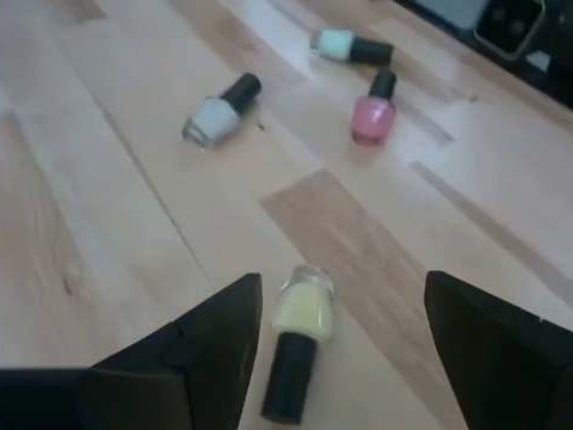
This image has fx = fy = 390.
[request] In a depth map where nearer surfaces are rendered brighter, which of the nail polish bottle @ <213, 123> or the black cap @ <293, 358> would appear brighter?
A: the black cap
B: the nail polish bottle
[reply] A
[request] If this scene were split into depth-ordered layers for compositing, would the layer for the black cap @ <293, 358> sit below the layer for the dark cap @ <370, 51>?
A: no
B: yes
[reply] A
